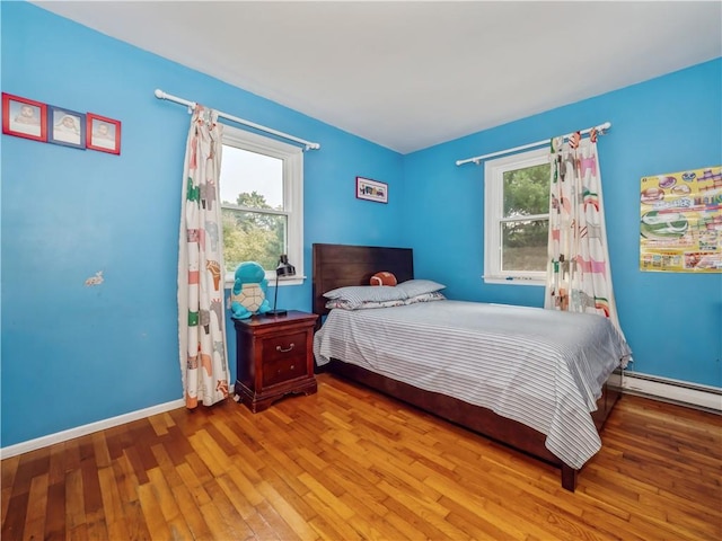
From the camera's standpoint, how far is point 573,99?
2.68 m

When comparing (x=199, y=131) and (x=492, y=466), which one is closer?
(x=492, y=466)

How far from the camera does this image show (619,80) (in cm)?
240

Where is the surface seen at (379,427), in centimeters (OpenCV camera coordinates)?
(12, 99, 195)

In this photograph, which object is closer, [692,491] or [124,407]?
[692,491]

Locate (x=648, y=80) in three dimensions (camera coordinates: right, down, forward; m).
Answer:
(2.22, -1.47, 2.39)

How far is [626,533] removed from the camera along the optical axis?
46.2 inches

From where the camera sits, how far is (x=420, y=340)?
205 cm

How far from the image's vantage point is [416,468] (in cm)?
155

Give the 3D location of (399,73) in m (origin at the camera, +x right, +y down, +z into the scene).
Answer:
(0.29, -1.48, 2.33)

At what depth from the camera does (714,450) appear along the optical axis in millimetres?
1688

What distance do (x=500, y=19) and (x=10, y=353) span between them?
327 cm

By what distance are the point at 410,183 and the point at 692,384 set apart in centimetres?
316

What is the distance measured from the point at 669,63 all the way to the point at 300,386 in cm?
356

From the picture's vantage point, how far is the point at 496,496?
1368mm

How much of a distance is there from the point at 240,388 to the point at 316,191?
188cm

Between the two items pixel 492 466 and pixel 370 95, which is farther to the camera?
pixel 370 95

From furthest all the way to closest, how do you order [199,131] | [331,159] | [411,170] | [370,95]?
[411,170] → [331,159] → [370,95] → [199,131]

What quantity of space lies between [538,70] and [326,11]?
1591 mm

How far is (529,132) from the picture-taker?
2.99 meters

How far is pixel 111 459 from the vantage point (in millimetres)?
1620

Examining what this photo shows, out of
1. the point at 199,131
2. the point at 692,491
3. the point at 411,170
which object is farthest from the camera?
the point at 411,170

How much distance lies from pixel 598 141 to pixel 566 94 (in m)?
0.48
